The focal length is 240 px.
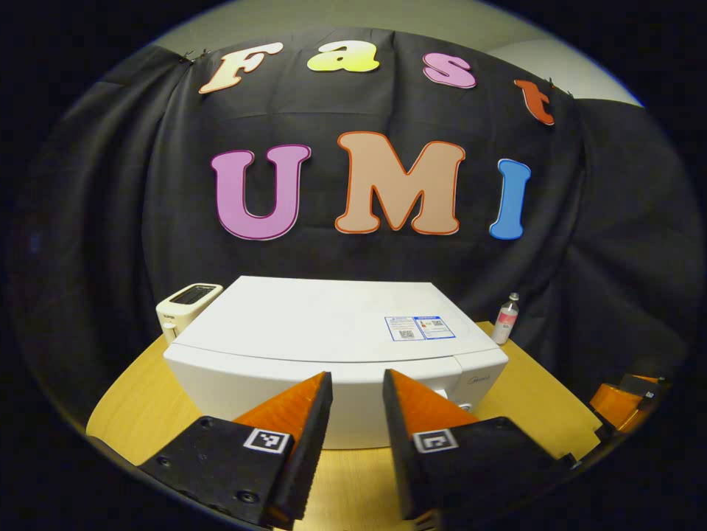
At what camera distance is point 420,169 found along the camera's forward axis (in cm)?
56.6

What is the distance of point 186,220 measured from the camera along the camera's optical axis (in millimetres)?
589

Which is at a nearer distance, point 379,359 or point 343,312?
point 379,359

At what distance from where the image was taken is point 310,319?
286 mm

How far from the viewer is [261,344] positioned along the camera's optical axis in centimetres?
22.3

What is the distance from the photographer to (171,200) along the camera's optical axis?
0.564 m

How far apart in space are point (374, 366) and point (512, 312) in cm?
55.1

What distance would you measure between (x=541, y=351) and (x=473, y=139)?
1.042 meters

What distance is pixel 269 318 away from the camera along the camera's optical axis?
277 mm

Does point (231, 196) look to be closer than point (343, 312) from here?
No

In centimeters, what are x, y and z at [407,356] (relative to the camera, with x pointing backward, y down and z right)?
(-22.4, 10.8, 5.7)

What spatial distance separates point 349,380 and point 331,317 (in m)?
0.118

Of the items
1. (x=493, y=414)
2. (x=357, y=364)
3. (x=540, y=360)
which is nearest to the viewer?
(x=357, y=364)

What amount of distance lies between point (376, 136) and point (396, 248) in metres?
0.356

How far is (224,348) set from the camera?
20.2 cm

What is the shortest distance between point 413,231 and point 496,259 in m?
0.311

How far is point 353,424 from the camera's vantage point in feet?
0.715

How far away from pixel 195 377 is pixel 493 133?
3.105ft

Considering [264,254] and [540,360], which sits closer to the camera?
[264,254]

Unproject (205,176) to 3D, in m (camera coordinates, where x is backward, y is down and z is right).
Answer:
(-0.568, -0.310, -0.449)

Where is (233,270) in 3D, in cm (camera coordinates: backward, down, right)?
(-64.2, 1.5, -36.2)

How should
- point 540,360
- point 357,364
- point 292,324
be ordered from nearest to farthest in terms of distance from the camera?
point 357,364 → point 292,324 → point 540,360

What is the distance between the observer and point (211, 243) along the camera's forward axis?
24.36 inches
